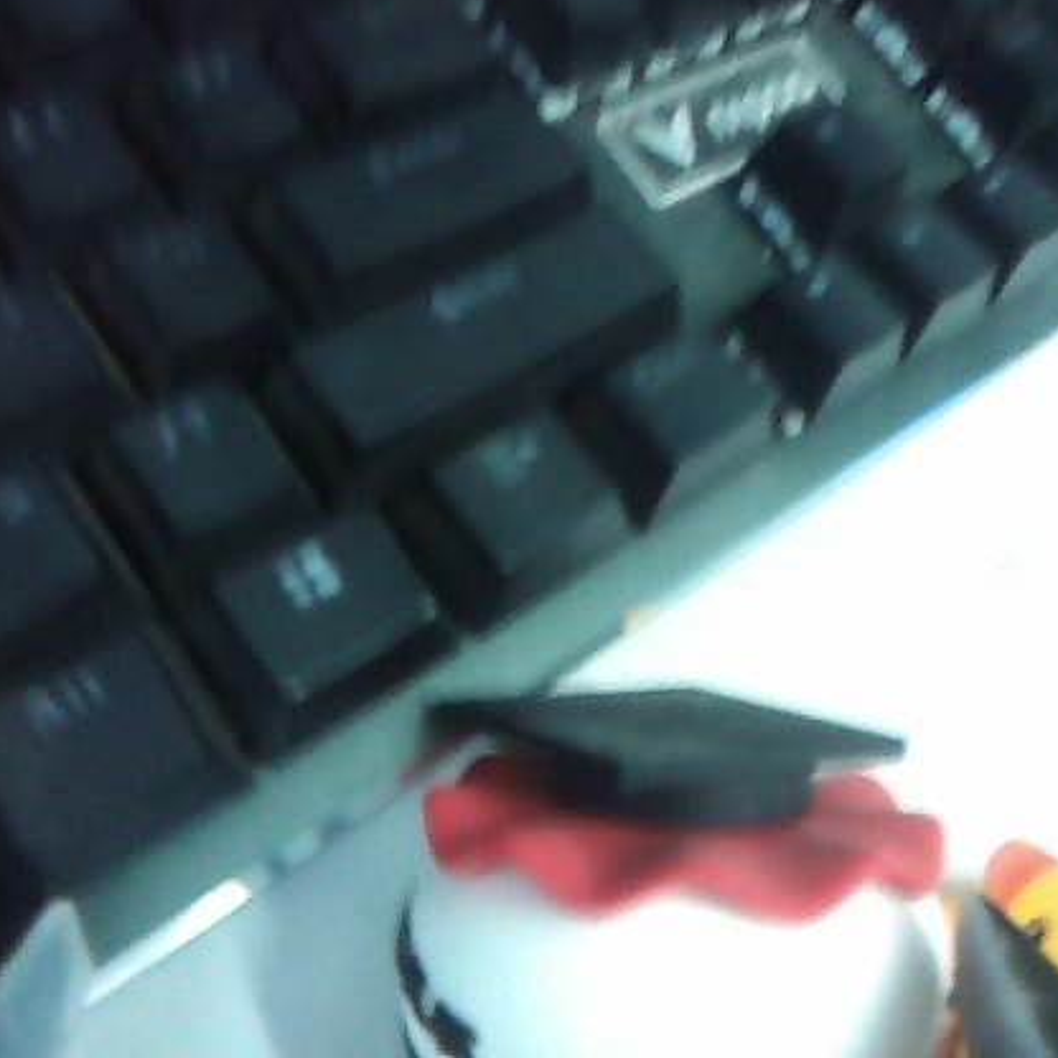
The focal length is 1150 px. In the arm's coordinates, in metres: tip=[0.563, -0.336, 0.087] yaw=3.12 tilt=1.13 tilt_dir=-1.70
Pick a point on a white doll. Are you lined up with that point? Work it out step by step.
White doll: at (662, 919)
Where the gripper would land if lowered vertically: (497, 925)
Offset right in the picture ≈ 0.013 m
Offset up in the picture ≈ 0.000 m
Picture right, in the arm's axes = (cos(yaw), sin(yaw)) = (cos(3.12), sin(3.12)) = (-1.000, 0.022)
Picture up, in the arm's axes = (-sin(yaw), cos(yaw)) = (-0.022, -1.000)
Move = offset right × picture right + offset up × picture up = 0.013 × (-1.000, 0.022) + 0.000 × (-0.022, -1.000) = (-0.013, 0.000) m
Goal = tip + move = (0.563, -0.336) + (-0.013, 0.000) = (0.550, -0.336) m
Distance to move = √((-0.013)² + 0.000²) = 0.013 m
Lined up (within 0.02 m)? 0.013 < 0.02, so yes
